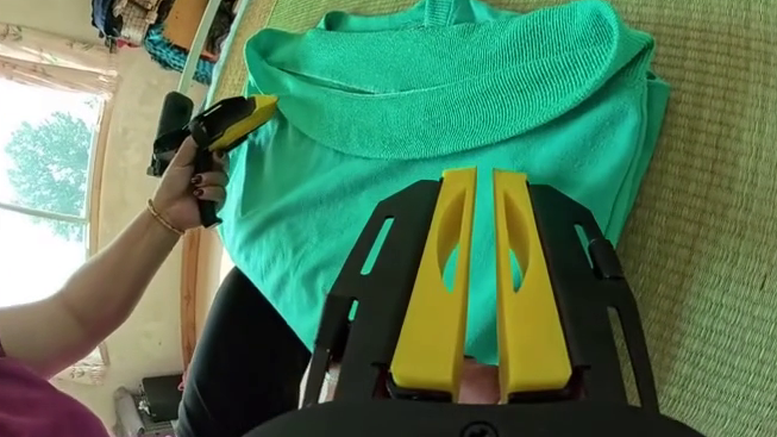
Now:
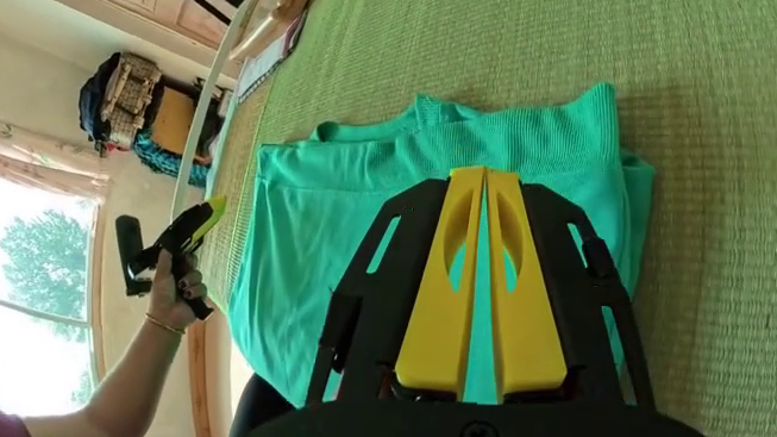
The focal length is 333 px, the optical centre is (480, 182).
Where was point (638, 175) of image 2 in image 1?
[654, 92]
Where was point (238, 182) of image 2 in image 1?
[243, 74]
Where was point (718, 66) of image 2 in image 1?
[757, 1]
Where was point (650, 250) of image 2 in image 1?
[652, 174]
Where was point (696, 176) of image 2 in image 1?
[715, 107]
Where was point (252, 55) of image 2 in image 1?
out of view
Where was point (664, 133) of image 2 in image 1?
[688, 56]
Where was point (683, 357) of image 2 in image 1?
[667, 299]
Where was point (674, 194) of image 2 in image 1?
[688, 120]
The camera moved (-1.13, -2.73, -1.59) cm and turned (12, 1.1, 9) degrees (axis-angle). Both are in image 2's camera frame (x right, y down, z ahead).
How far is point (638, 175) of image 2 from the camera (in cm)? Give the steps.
Match in image 1: (654, 92)
Lens distortion: too large to triangulate
Estimated depth ≈ 20.7 cm
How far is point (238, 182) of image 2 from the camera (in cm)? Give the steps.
Match in image 1: (243, 74)
Lens distortion: too large to triangulate
Estimated depth ≈ 67.9 cm
